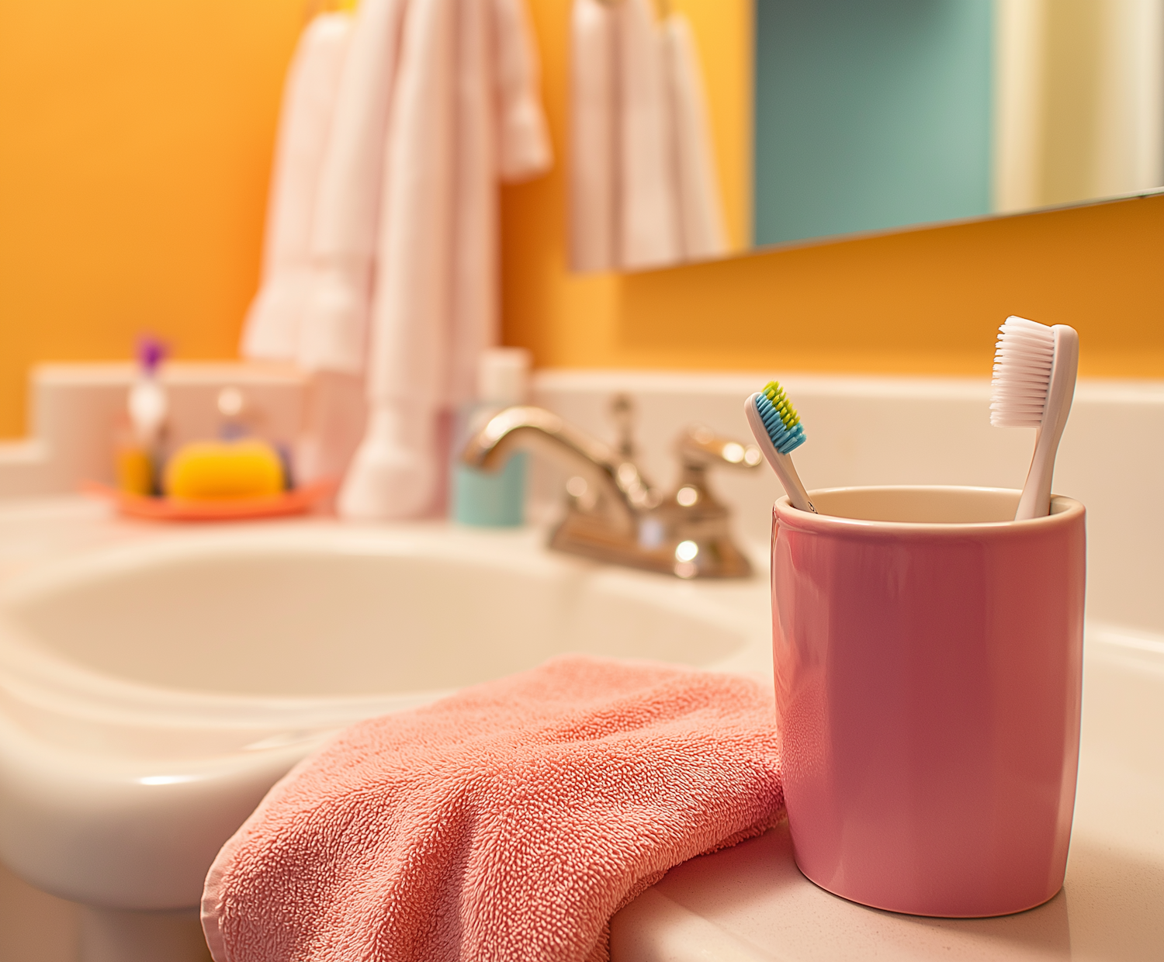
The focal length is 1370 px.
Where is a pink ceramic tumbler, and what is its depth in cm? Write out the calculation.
Pixel: (929, 693)
Opposite edges: (915, 487), (943, 913)
Apparent size = sqrt((943 - 915)^2 + (913 - 487)^2) = 427 px
True size: about 10.5 cm
Depth = focal length * true size / apparent size = 1370 * 10.5 / 427 = 33.7 cm
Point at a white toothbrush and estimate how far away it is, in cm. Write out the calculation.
Pixel: (1035, 397)
Opposite edges: (1035, 323), (1035, 515)
Apparent size = 515 - 323 = 192 px
True size: about 4.9 cm
Depth = focal length * true size / apparent size = 1370 * 4.9 / 192 = 35.0 cm
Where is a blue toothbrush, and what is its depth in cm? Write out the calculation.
Pixel: (779, 437)
Opposite edges: (763, 386), (801, 510)
Apparent size = sqrt((801 - 763)^2 + (510 - 386)^2) = 130 px
True size: about 3.5 cm
Depth = focal length * true size / apparent size = 1370 * 3.5 / 130 = 36.9 cm
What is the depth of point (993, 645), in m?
0.331
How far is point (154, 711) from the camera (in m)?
0.501
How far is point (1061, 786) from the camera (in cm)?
34.3
